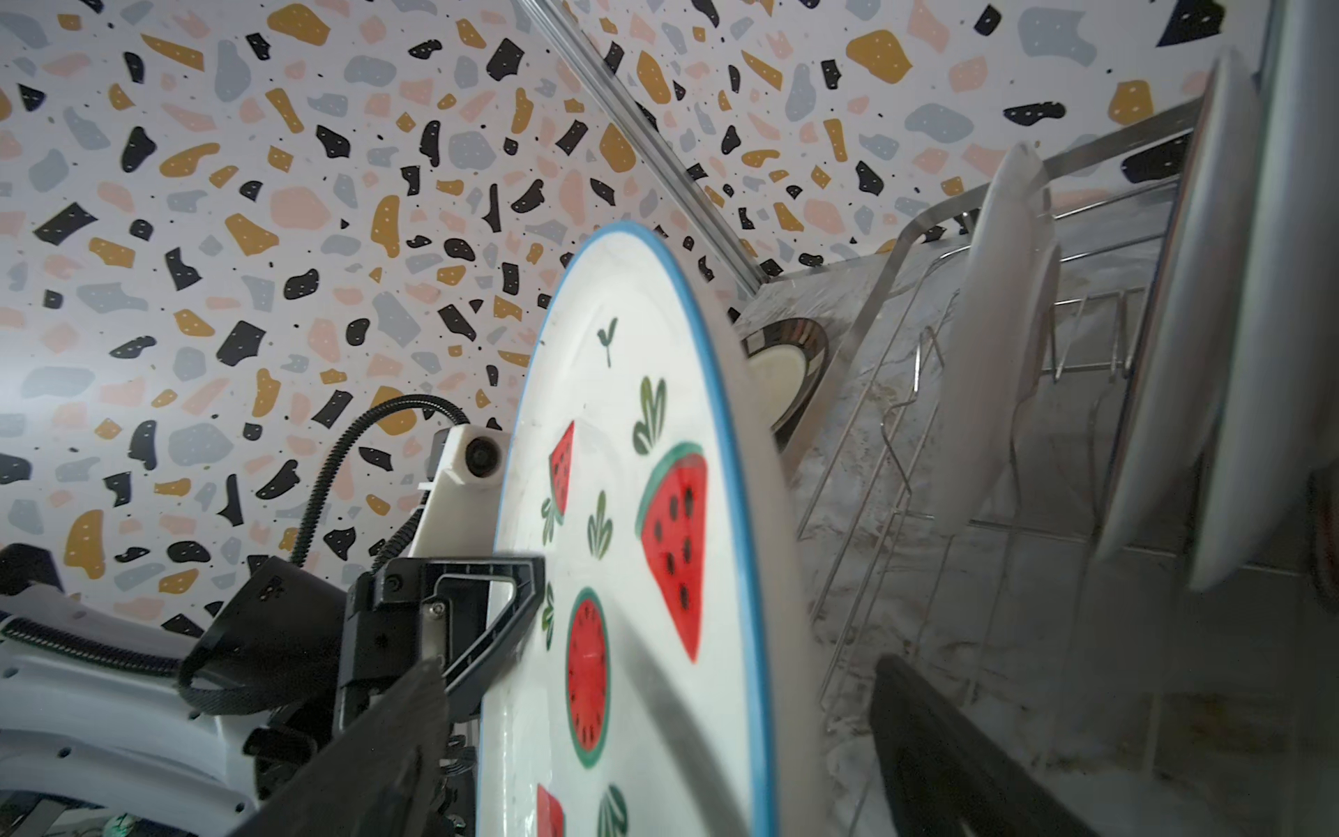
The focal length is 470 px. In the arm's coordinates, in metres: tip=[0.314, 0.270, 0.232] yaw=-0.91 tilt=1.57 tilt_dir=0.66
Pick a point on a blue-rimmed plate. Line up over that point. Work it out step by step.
Blue-rimmed plate: pixel (653, 710)
Spot straight below the gripper: (658, 686)
Gap right in the image ≈ -0.006 m
Gap up in the image ≈ 0.001 m
Image right, in the arm's axes = (cos(yaw), sin(yaw)) = (cos(-0.91), sin(-0.91)) = (0.614, -0.790)
Image up, in the arm's axes = (-sin(yaw), cos(yaw)) = (0.790, 0.614)
Move = gap right × image right + gap up × image up = -0.006 × (0.614, -0.790) + 0.001 × (0.790, 0.614) = (-0.003, 0.005) m
Target = tip + move = (0.314, 0.270) + (-0.003, 0.005) = (0.311, 0.275) m
Distance to move = √((-0.003)² + 0.005²) = 0.006 m
Lined up already (within 0.02 m)? 0.006 < 0.02, so yes
